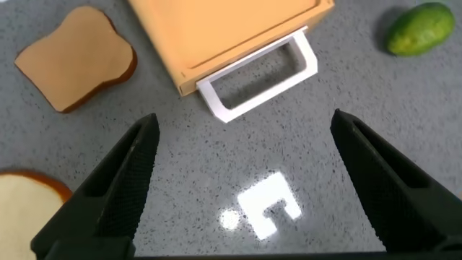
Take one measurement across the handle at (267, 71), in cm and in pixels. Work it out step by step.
Physical size ≈ 14.5 cm
Endpoints: (207, 104), (311, 49)
Apparent size = √((311 − 207)² + (104 − 49)²) = 118 px
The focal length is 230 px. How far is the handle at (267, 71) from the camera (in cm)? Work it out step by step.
Distance = focal length × physical size ÷ apparent size = 230 × 14.5 ÷ 118 = 28.3 cm
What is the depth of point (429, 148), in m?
0.355
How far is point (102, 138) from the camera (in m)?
0.291
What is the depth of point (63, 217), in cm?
6.5
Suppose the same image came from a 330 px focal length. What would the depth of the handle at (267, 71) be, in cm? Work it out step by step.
Distance = focal length × physical size ÷ apparent size = 330 × 14.5 ÷ 118 = 40.6 cm
